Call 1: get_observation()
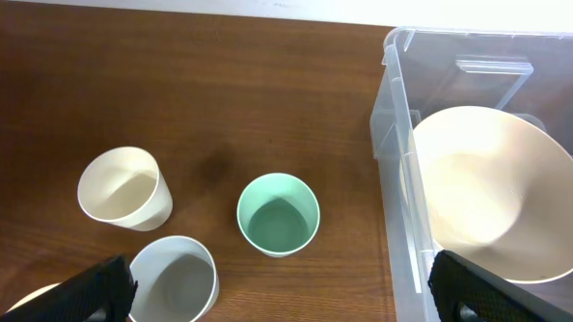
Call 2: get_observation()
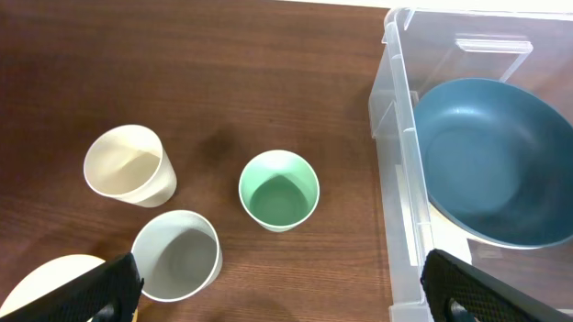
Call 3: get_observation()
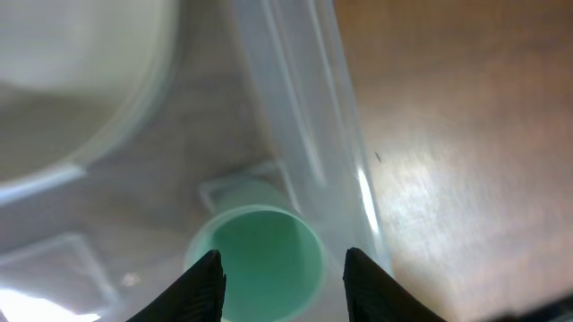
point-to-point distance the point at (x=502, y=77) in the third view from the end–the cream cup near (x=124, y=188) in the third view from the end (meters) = 0.455
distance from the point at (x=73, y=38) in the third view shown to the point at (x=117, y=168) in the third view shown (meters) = 0.093
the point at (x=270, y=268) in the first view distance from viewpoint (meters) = 0.348
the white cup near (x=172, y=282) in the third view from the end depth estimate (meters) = 0.337
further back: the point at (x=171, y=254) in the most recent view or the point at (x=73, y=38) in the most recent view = point at (x=171, y=254) in the most recent view
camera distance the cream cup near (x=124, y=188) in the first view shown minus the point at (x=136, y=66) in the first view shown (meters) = -0.135
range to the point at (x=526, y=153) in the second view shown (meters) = 0.358
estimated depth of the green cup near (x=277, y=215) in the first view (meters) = 0.364
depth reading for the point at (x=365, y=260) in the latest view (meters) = 0.082
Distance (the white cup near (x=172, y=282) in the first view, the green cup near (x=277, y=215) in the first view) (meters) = 0.136
